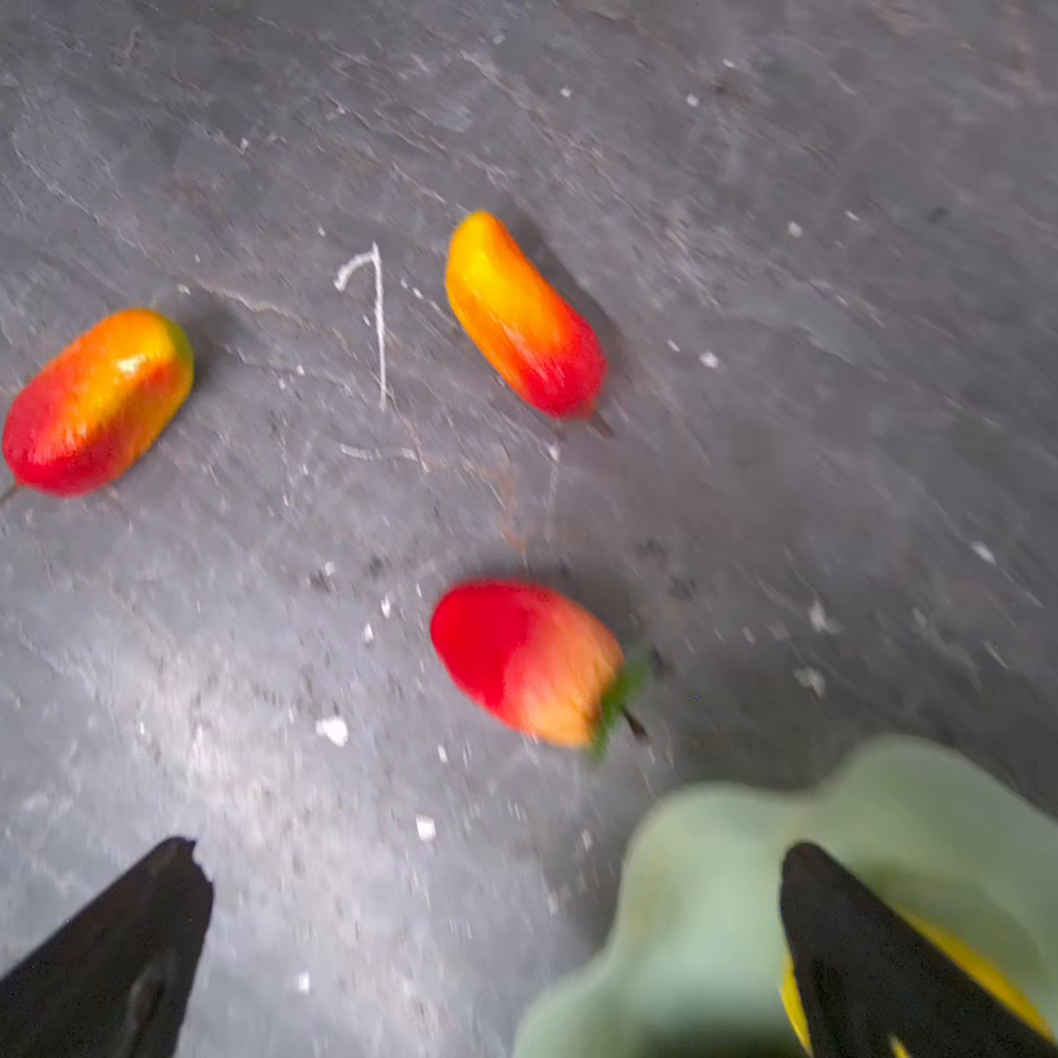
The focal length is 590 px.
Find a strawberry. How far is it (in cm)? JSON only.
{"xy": [526, 651], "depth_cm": 19.8}
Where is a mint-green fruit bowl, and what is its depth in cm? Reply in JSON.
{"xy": [1044, 894], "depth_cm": 18.3}
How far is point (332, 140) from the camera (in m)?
0.260
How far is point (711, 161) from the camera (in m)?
0.258
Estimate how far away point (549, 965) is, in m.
0.229
